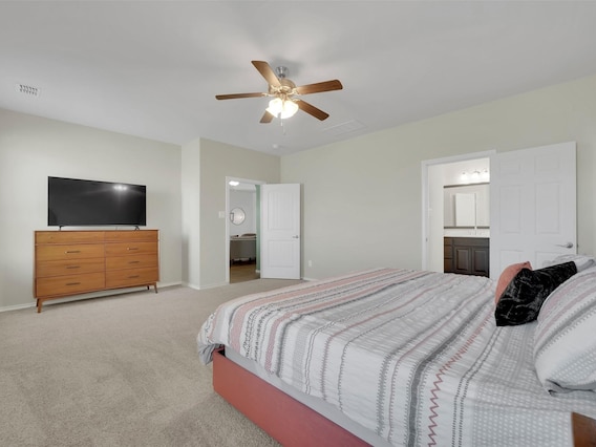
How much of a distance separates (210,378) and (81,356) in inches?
48.1

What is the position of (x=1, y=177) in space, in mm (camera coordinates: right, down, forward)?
(-3810, -587, 3575)

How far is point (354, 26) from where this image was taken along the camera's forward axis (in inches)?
84.7

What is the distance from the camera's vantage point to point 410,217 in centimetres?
417

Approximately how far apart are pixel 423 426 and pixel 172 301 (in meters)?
3.86

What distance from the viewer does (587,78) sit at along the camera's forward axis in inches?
113

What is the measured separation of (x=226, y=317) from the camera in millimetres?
1635

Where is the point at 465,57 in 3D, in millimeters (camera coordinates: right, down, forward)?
(1533, -1522, 2527)

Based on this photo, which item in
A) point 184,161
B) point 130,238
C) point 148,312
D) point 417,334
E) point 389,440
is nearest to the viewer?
point 389,440

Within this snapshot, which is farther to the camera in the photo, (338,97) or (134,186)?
(134,186)

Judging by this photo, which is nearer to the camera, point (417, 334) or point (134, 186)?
point (417, 334)

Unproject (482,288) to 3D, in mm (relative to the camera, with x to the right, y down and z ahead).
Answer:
(1385, 485, 2074)

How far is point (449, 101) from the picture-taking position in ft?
11.2

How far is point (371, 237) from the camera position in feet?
15.2

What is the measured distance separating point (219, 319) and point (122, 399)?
0.85 meters

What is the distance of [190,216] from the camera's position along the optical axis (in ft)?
16.5

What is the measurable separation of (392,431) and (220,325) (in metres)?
1.06

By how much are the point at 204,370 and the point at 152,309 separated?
1961 mm

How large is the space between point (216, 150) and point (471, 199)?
16.3 ft

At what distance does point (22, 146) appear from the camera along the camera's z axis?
372 cm

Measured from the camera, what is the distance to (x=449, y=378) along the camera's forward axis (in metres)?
0.88

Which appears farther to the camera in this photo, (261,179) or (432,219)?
(261,179)

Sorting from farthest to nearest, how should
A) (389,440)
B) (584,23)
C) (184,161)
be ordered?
(184,161)
(584,23)
(389,440)
